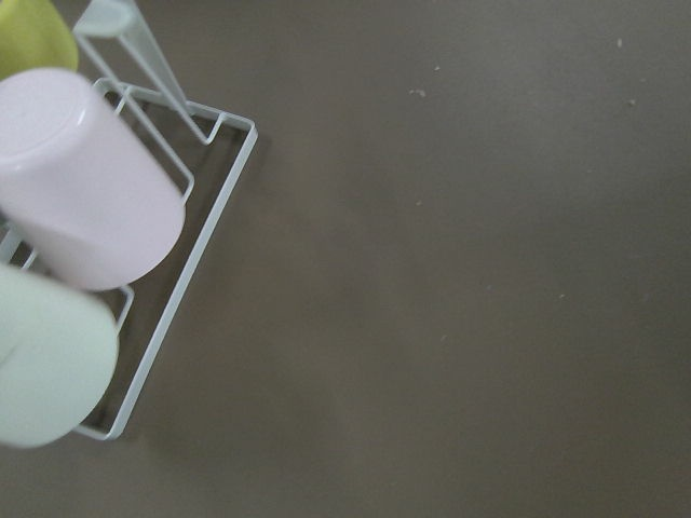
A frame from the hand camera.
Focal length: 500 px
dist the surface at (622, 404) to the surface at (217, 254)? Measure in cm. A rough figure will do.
28 cm.
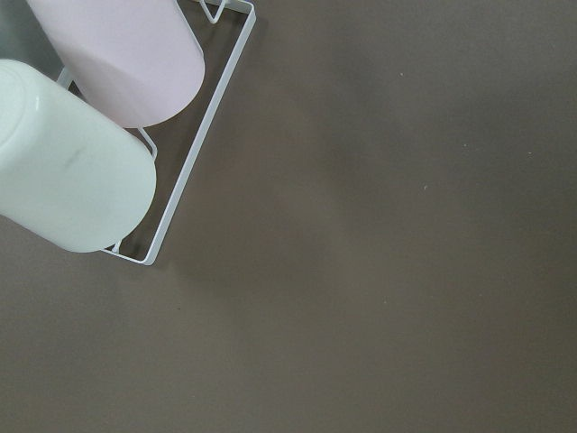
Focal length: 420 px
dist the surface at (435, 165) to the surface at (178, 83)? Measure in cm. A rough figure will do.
20 cm.
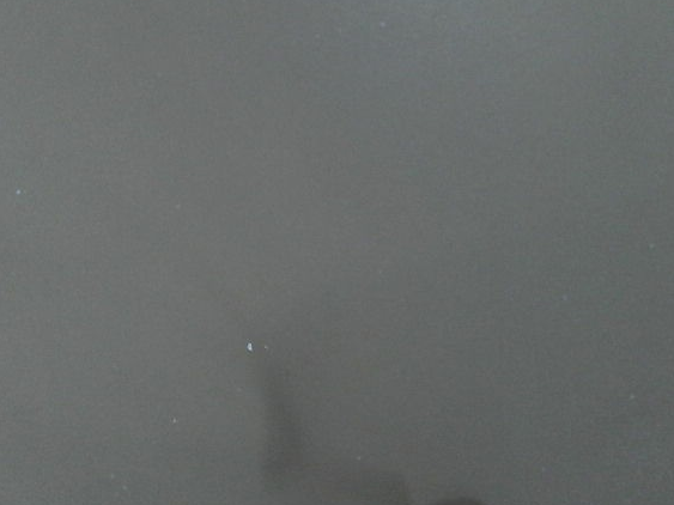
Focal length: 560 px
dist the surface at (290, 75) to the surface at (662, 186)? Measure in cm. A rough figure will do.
14 cm.
